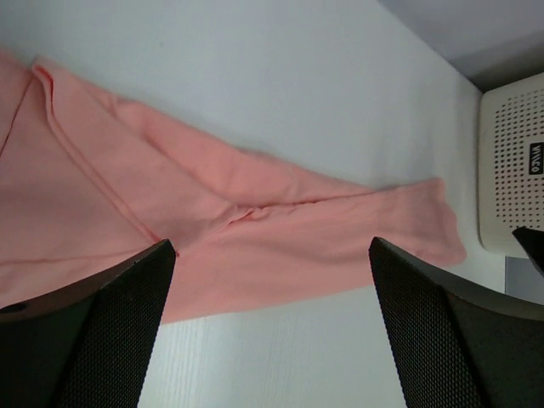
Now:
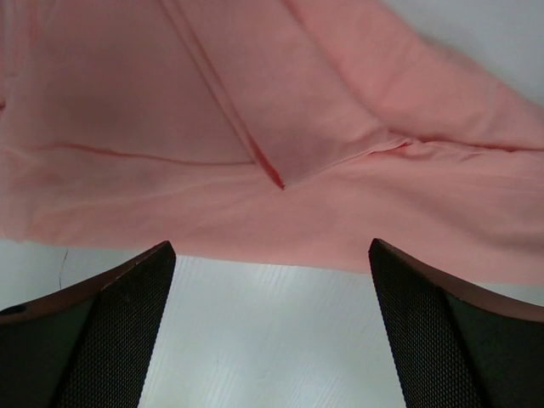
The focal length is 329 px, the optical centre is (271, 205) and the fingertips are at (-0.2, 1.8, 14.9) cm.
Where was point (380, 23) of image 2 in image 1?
[212, 146]
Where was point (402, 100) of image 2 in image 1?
[240, 186]
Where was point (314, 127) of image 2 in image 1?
[189, 214]
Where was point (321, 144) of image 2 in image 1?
[196, 224]
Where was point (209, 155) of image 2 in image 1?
[119, 248]
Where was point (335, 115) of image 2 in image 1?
[200, 204]
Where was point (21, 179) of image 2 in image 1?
out of view
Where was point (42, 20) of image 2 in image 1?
out of view
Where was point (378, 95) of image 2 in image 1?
[224, 186]
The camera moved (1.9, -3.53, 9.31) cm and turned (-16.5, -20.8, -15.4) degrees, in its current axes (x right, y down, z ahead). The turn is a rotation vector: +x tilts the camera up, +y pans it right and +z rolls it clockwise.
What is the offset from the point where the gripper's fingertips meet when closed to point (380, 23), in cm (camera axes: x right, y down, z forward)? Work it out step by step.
Match in image 1: (212, 146)
Lens distortion: small, but the parallax is too slight for a reliable depth
Estimated depth: about 17.9 cm
Right of the camera = (x - centre x) * depth / focal length = (380 - 271) * 17.9 / 329 = 5.9 cm
Down from the camera = (y - centre y) * depth / focal length = (23 - 205) * 17.9 / 329 = -9.9 cm
From the fingertips = (right, down, depth) - fingertips = (5.9, -9.9, 17.9) - (-0.2, 1.8, 14.9) = (6.1, -11.7, 3.0) cm
If I closed now, would that point be between the fingertips? no
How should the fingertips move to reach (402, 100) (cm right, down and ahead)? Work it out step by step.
Match in image 1: (240, 186)
Lens distortion: small, but the parallax is too slight for a reliable depth
Estimated depth: about 19.9 cm
Right of the camera = (x - centre x) * depth / focal length = (402 - 271) * 19.9 / 329 = 7.9 cm
Down from the camera = (y - centre y) * depth / focal length = (100 - 205) * 19.9 / 329 = -6.4 cm
From the fingertips = (right, down, depth) - fingertips = (7.9, -6.4, 19.9) - (-0.2, 1.8, 14.9) = (8.1, -8.2, 5.0) cm
If I closed now, would that point be between the fingertips? no
